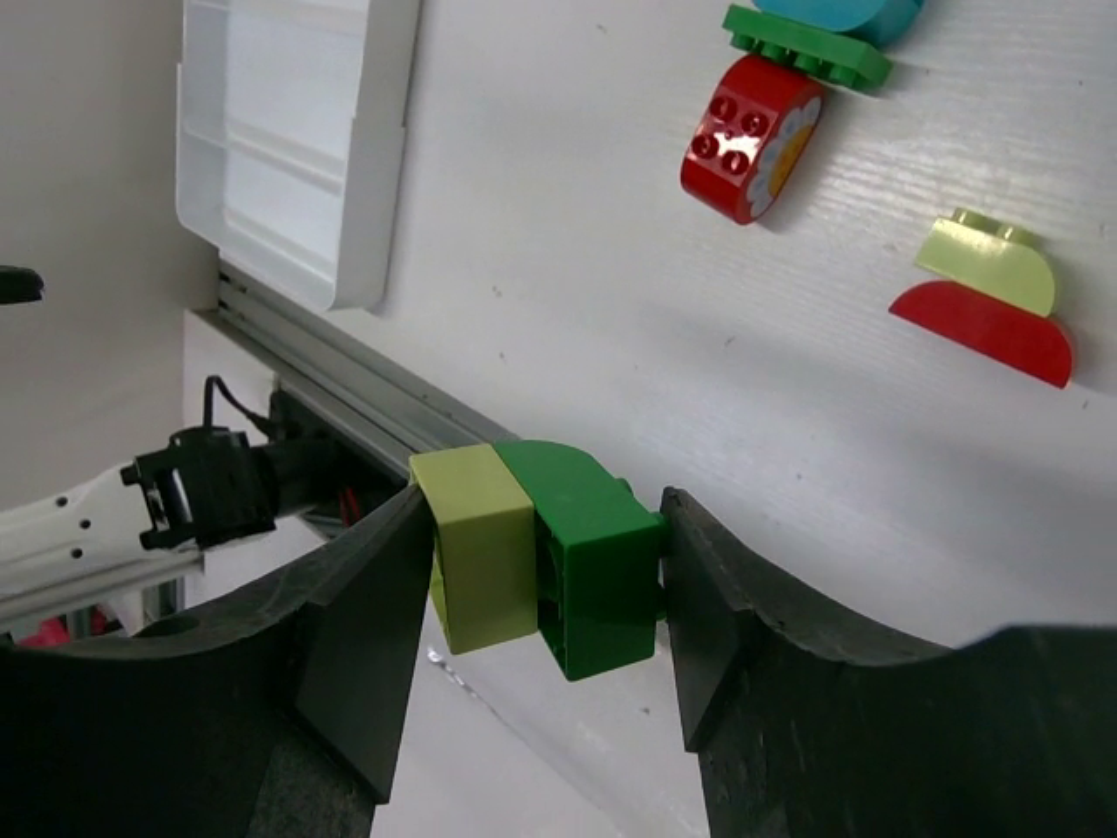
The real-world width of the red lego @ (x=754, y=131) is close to 4.7 centimetres.
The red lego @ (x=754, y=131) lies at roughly 27.0 centimetres from the camera.
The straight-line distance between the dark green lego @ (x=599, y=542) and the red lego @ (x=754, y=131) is 21.0 centimetres.
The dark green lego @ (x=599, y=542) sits 12.3 centimetres from the camera.
